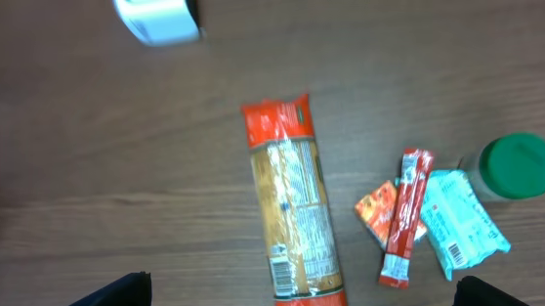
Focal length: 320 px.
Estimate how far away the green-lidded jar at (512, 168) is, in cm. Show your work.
Real size ~ 6.5 cm
Edge pixels: (496, 140), (530, 198)
Size in pixels = sqrt((530 - 496)**2 + (198 - 140)**2) = 67 px
Distance = focal length * real size / size in pixels = 320 * 6.5 / 67 = 31.0 cm
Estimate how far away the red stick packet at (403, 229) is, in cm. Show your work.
Real size ~ 15.8 cm
Edge pixels: (392, 286), (420, 149)
Size in pixels = sqrt((420 - 392)**2 + (286 - 149)**2) = 140 px
Distance = focal length * real size / size in pixels = 320 * 15.8 / 140 = 36.1 cm
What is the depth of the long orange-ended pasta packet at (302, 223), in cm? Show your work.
Real size ~ 7.9 cm
Edge pixels: (264, 231), (330, 219)
Size in pixels = sqrt((330 - 264)**2 + (231 - 219)**2) = 67 px
Distance = focal length * real size / size in pixels = 320 * 7.9 / 67 = 37.7 cm
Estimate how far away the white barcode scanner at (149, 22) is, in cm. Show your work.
Real size ~ 9.2 cm
Edge pixels: (124, 22), (196, 22)
Size in pixels = 196 - 124 = 72 px
Distance = focal length * real size / size in pixels = 320 * 9.2 / 72 = 40.9 cm
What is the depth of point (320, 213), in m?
0.374
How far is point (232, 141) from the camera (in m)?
0.427
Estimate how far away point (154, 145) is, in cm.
43.7
